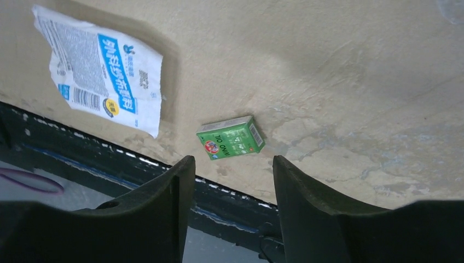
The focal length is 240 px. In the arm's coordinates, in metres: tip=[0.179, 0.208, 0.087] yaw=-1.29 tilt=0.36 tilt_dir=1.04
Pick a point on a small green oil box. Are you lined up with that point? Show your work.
Small green oil box: at (231, 138)
Going straight down, the gripper lands at: (257, 100)
Error right in the picture ≈ -0.020 m
Error up in the picture ≈ -0.032 m
Picture right, in the arm's axes = (cos(yaw), sin(yaw)) = (cos(-1.29), sin(-1.29)) = (0.277, -0.961)
Picture up, in the arm's axes = (-sin(yaw), cos(yaw)) = (0.961, 0.277)
Move = error right · picture right + error up · picture up = -0.020 · (0.277, -0.961) + (-0.032) · (0.961, 0.277) = (-0.036, 0.010) m
New position = tip + move = (0.179, 0.208) + (-0.036, 0.010) = (0.143, 0.218) m
Distance to move = √((-0.036)² + 0.010²) = 0.037 m
Lined up (within 0.02 m)? 0.037 ≥ 0.02, so no
